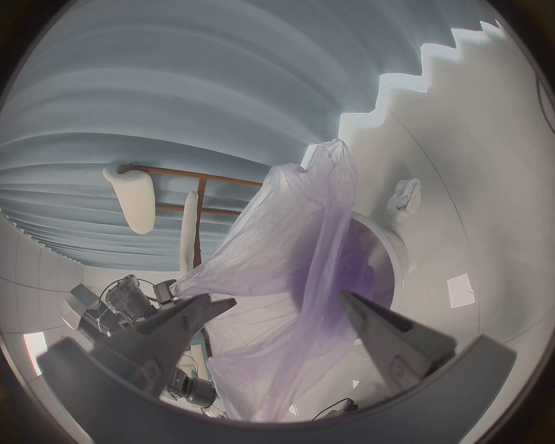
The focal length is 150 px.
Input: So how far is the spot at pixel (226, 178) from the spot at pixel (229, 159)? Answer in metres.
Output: 0.081 m
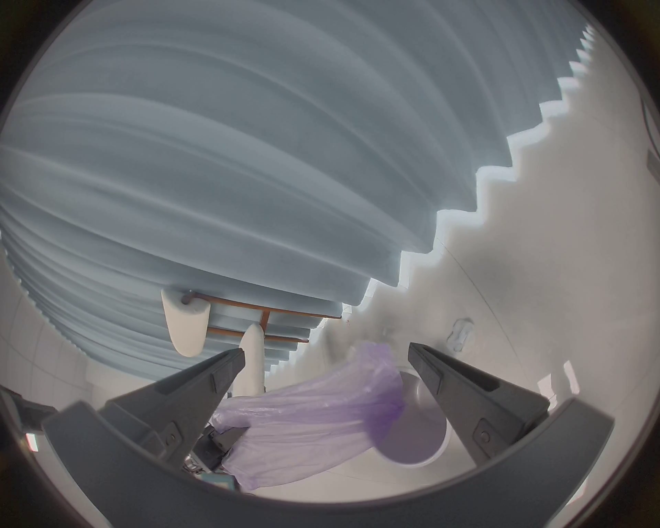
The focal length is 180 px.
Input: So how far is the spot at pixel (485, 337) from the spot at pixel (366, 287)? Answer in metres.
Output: 0.493 m
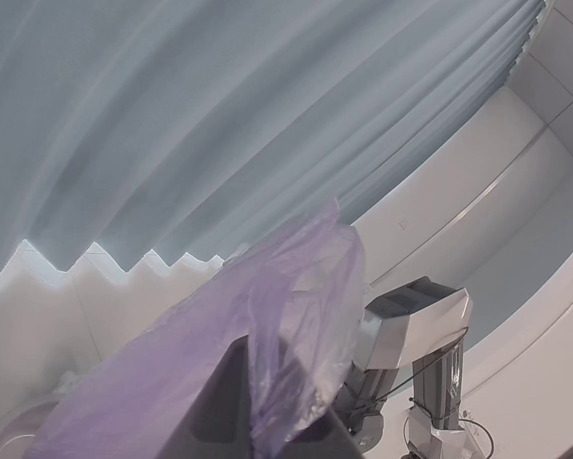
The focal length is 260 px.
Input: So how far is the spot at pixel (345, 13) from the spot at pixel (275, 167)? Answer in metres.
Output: 0.451 m
